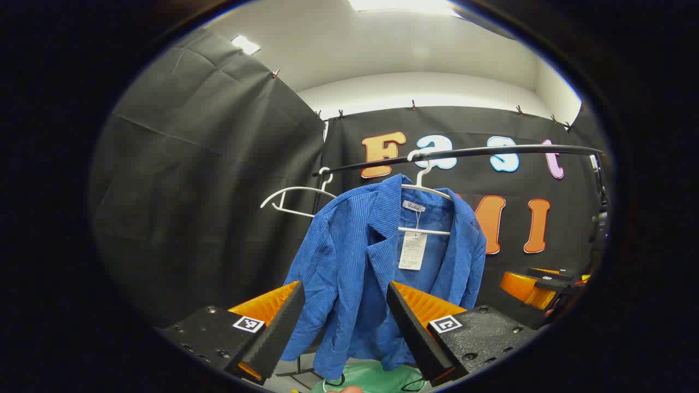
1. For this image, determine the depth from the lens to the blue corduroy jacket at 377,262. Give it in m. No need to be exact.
~0.25 meters
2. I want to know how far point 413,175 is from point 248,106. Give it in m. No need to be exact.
~0.92 meters
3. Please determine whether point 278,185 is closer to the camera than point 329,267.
no
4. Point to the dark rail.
466,152
